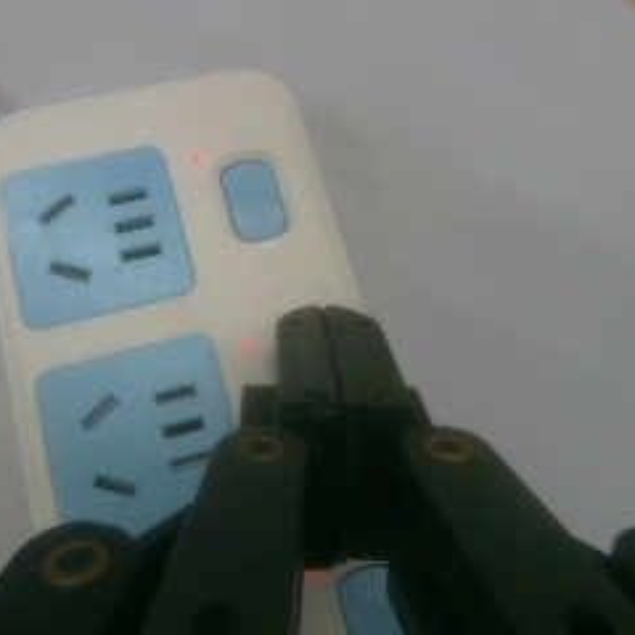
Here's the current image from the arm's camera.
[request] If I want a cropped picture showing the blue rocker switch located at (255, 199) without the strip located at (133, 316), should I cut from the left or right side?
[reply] left
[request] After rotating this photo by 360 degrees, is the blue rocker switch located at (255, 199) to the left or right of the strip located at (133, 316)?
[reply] right
